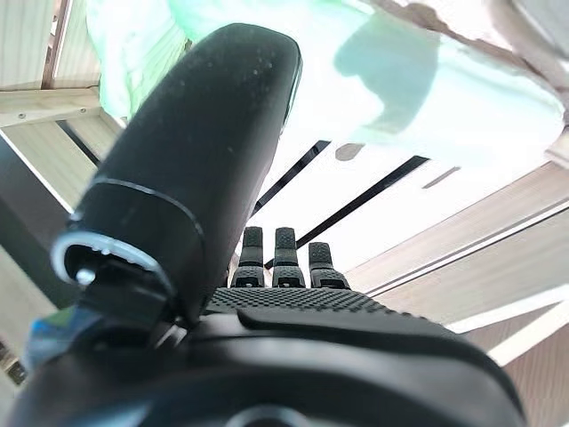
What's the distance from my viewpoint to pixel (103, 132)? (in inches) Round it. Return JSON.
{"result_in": 14}
